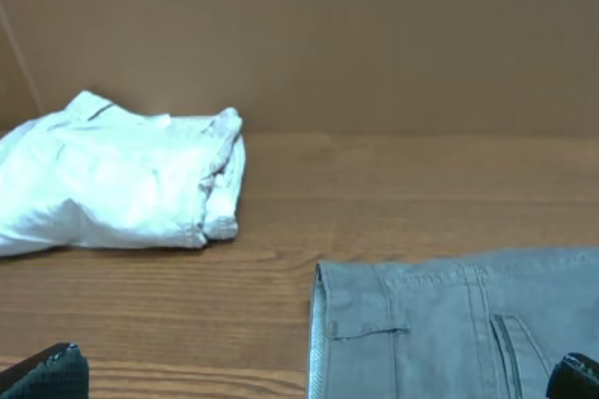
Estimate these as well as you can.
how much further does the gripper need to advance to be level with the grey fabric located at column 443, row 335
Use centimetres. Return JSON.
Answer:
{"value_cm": 16.2}
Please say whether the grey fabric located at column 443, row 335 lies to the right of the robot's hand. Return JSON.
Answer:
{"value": true}
